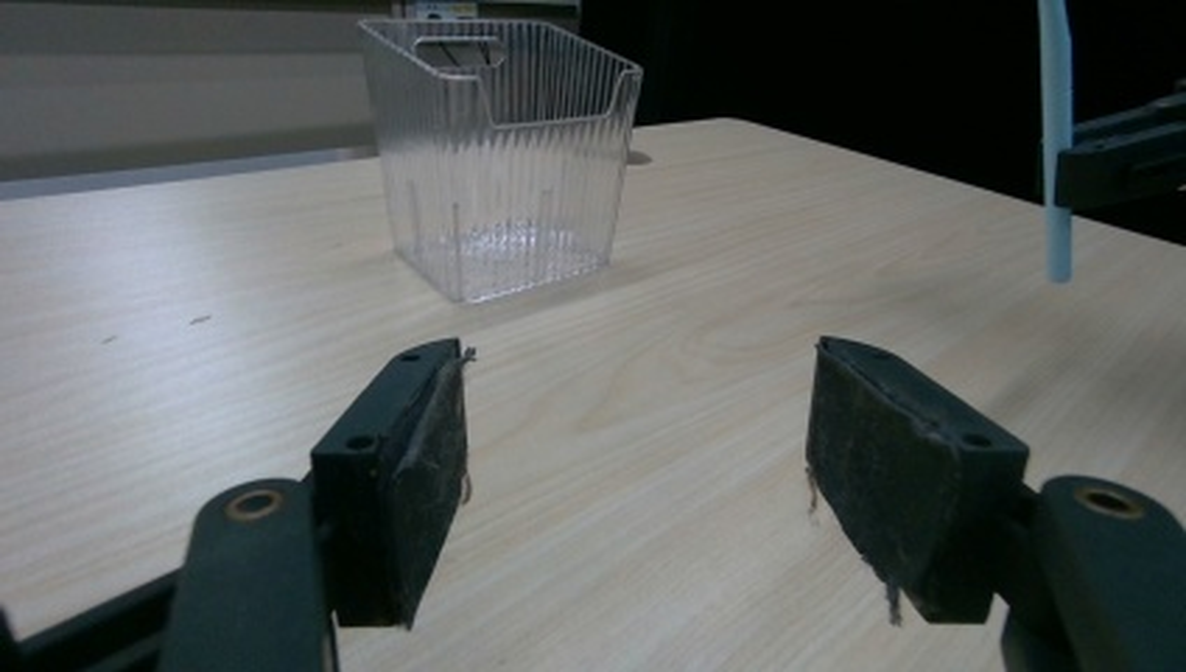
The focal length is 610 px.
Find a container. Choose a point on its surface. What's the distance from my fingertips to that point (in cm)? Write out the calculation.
Where the fingertips would meet: pixel (644, 376), depth ≈ 11.4 cm
Container: pixel (504, 99), depth ≈ 34.4 cm
Ahead = object depth - fingertip depth = 34.4 - 11.4 = 23.0 cm
Right of the fingertips ≈ -6.0 cm
Down from the fingertips ≈ -14.2 cm
Straight-line distance = sqrt(ahead^2 + right^2 + down^2) = sqrt(23.0^2 + (-6.0)^2 + (-14.2)^2) = 27.7 cm
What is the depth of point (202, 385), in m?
0.226
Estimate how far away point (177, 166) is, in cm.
120.0
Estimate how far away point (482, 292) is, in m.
0.294
